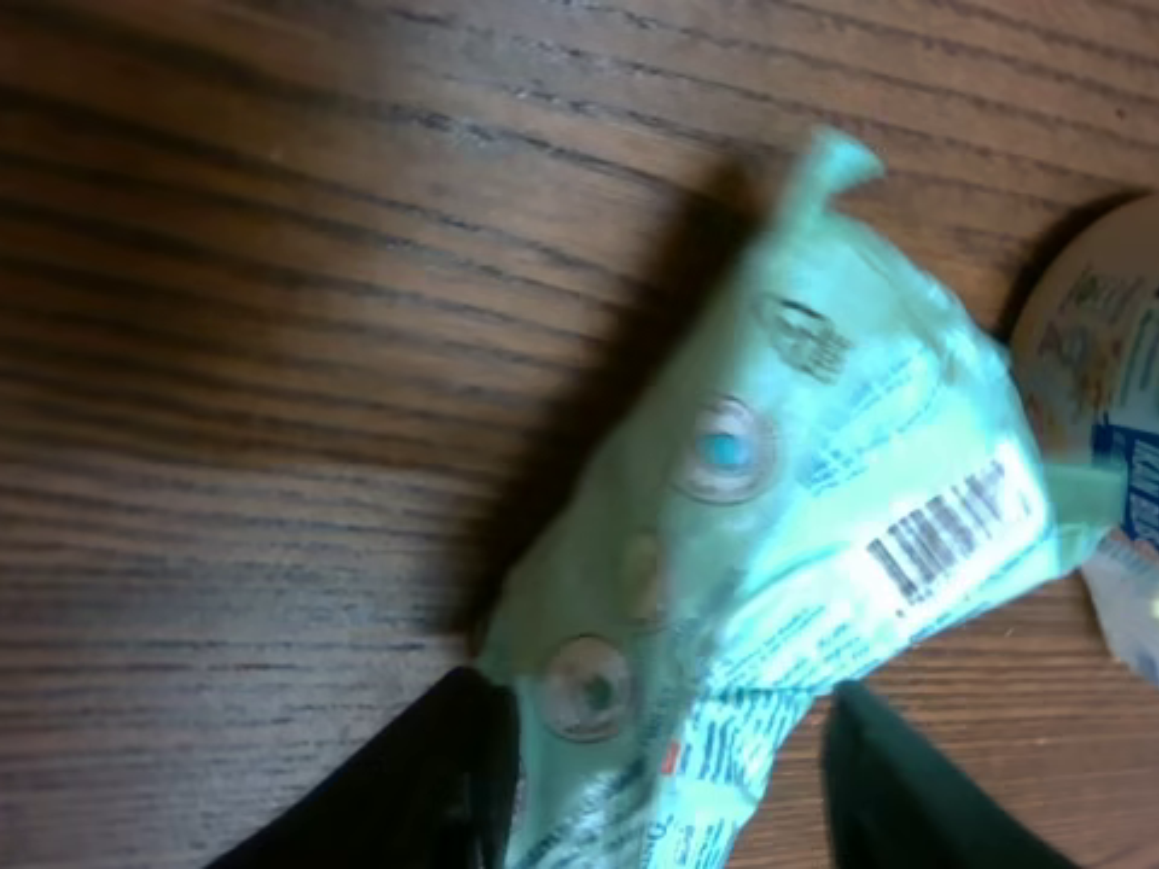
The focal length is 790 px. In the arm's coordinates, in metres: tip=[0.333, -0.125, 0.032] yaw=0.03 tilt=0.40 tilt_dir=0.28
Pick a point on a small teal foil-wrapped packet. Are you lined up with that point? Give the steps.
Small teal foil-wrapped packet: pixel (819, 505)
Where the gripper would land: (651, 713)
Offset right in the picture ≈ 0.024 m
Offset up in the picture ≈ 0.022 m
Picture right, in the arm's axes = (cos(yaw), sin(yaw)) = (cos(0.03), sin(0.03)) = (1.000, 0.030)
Picture up, in the arm's axes = (-sin(yaw), cos(yaw)) = (-0.030, 1.000)
Move = offset right · picture right + offset up · picture up = 0.024 · (1.000, 0.030) + 0.022 · (-0.030, 1.000) = (0.023, 0.023) m
Target = tip + move = (0.333, -0.125) + (0.023, 0.023) = (0.356, -0.102) m
Length of the move = √(0.023² + 0.023²) = 0.033 m
Lined up (within 0.02 m)? 0.033 ≥ 0.02, so no
